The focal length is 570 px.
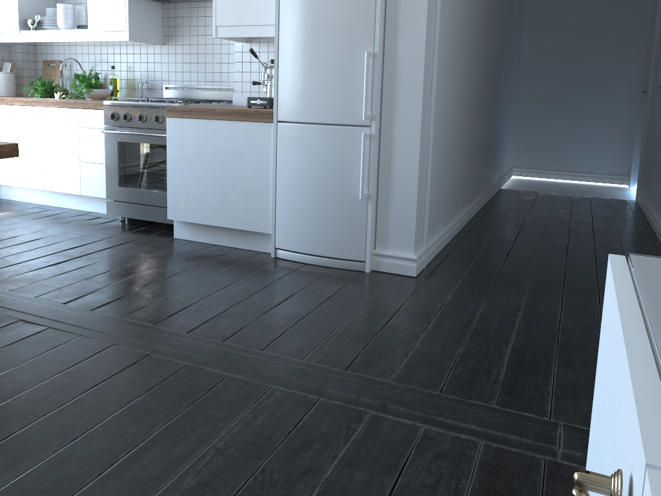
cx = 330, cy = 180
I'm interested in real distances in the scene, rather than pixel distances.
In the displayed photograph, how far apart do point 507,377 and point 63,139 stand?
379cm

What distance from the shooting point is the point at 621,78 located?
6862mm

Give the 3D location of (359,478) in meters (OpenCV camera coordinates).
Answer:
(0.07, 0.77, 1.47)

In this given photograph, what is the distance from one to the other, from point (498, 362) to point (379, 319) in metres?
0.57

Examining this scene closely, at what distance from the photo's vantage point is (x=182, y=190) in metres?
3.64

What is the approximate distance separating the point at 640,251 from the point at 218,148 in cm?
288

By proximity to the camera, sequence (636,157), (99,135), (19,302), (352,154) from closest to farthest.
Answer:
(19,302), (352,154), (99,135), (636,157)

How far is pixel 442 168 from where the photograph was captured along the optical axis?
361 centimetres

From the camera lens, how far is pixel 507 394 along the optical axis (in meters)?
1.91

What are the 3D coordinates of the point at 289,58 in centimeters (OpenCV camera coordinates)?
(-23, -69, 320)

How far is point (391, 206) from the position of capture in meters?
3.15

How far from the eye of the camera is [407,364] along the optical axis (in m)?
2.10

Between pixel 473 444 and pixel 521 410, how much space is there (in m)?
0.28

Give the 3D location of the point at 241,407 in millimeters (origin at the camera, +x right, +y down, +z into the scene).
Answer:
(-278, 711, 1780)

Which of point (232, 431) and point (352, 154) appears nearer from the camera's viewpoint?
point (232, 431)

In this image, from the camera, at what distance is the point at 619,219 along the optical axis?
4890mm

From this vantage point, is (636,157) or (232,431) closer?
(232,431)

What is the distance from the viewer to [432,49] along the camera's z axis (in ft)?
10.2

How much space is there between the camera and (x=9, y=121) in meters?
4.68

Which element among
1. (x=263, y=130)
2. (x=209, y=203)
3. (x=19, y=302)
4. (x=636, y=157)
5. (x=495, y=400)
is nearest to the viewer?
(x=495, y=400)

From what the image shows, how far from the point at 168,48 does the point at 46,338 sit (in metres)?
2.88

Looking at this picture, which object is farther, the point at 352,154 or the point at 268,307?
the point at 352,154

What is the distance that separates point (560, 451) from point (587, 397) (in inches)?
14.5
